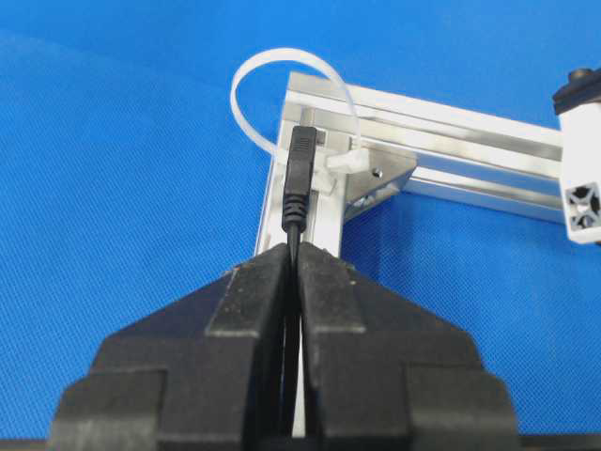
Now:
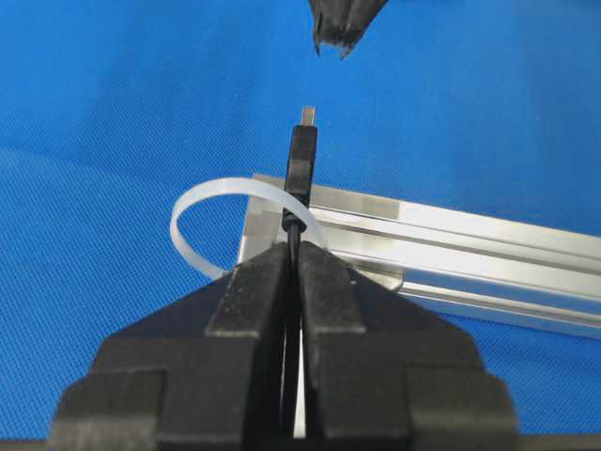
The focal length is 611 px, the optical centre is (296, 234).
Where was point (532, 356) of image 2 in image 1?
[527, 240]
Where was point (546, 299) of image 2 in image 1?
[540, 186]
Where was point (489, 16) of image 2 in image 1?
out of view
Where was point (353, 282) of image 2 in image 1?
on the gripper
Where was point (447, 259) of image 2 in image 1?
[455, 148]
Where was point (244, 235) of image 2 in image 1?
[283, 119]
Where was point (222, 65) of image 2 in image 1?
out of view
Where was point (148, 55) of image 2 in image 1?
out of view
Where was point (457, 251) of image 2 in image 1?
[464, 141]
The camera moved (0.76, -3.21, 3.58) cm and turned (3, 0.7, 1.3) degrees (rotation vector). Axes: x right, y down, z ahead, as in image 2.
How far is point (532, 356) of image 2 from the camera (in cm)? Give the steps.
In image 1: (527, 240)
Lens distortion: small
With the camera's turn undone = (527, 240) rotated by (-3, -0.7, -1.3) degrees = (519, 267)
Disparity in y = 267 - 356 = -89 px
Pixels from centre = 267 - 234 = 33 px
Depth = (focal length * move down - pixels from centre * move ahead) / disparity = (611 * (-3.21) - 33 * 3.58) / (-89) = (-1961.31 - 118.14) / (-89) = -2079.45 / (-89) = 23.4 cm
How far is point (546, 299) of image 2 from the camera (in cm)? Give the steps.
In image 1: (540, 186)
Lens distortion: small
With the camera's turn undone = (540, 186) rotated by (-3, -0.7, -1.3) degrees = (530, 213)
Disparity in y = 213 - 299 = -86 px
Pixels from centre = 213 - 234 = -21 px
Depth = (focal length * move down - pixels from centre * move ahead) / disparity = (611 * (-3.21) - (-21) * 3.58) / (-86) = (-1961.31 - (-75.18)) / (-86) = -1886.13 / (-86) = 21.9 cm
